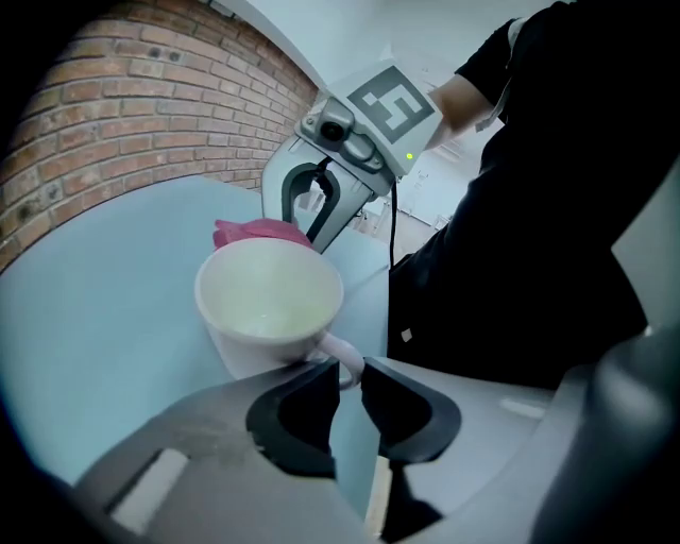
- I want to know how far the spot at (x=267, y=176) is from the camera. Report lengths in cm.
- Around 10.5cm
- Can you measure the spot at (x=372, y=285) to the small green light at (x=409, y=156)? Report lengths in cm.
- Around 21.3cm
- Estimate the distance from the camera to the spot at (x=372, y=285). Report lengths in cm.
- Around 28.3cm
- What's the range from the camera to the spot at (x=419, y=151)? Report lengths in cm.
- Around 9.5cm
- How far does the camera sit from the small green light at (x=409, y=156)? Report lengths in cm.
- Around 9.7cm
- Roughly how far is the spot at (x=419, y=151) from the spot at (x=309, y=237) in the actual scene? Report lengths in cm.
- Around 11.0cm
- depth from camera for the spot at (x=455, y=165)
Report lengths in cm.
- Around 263.3cm
